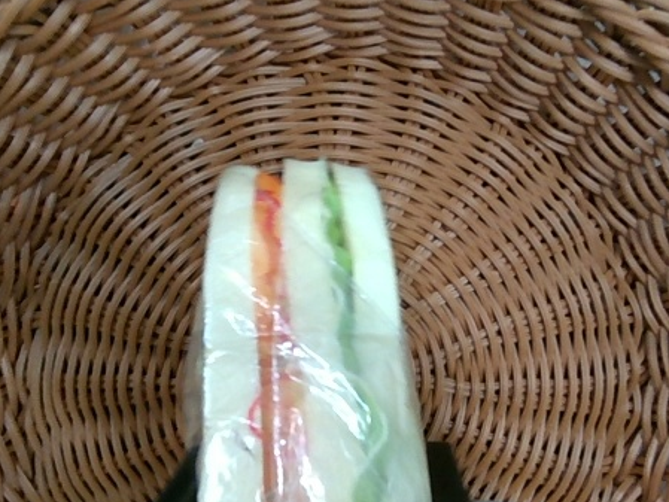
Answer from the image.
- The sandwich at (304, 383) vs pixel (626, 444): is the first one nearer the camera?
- yes
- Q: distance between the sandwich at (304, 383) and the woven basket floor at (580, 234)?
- 12.0 cm
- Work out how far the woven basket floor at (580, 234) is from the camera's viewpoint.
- 19.9 cm
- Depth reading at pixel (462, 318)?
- 20.3 cm
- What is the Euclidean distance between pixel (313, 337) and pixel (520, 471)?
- 11.4 cm
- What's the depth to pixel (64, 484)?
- 20.7 cm
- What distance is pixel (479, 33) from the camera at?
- 17.6 cm
